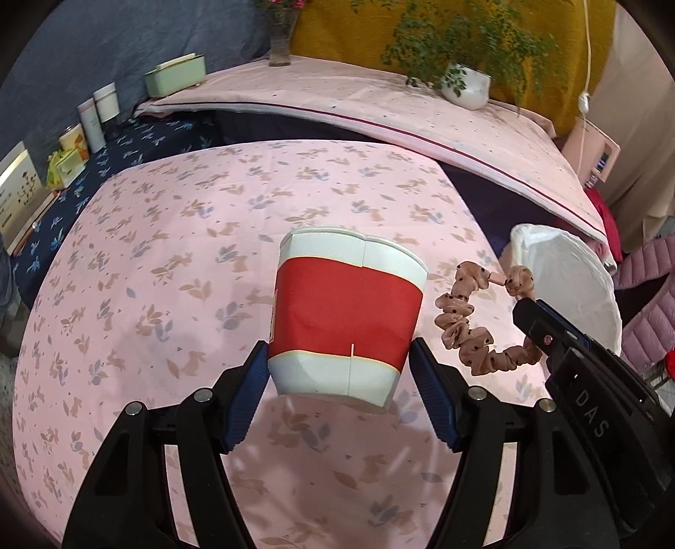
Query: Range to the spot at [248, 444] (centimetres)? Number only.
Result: 15.2
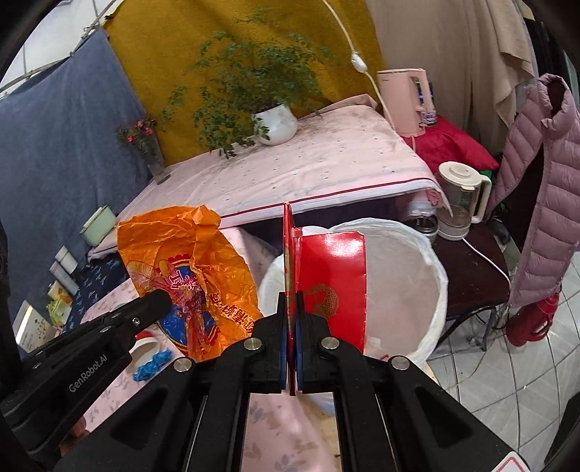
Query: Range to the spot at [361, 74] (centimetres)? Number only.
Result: 67.9
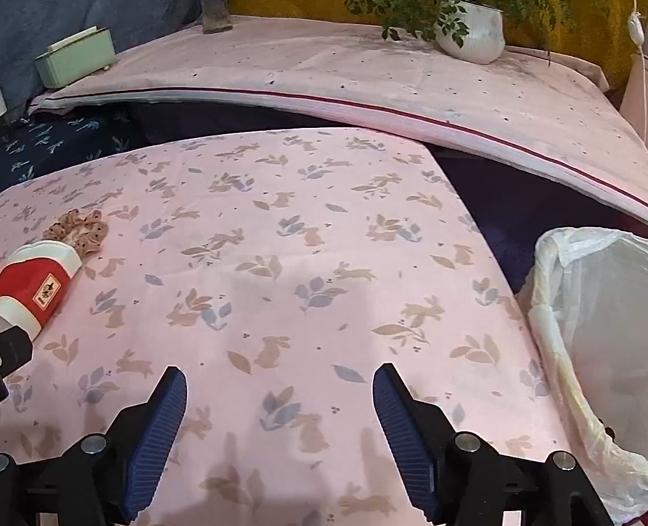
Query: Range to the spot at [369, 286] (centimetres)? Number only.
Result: 25.1
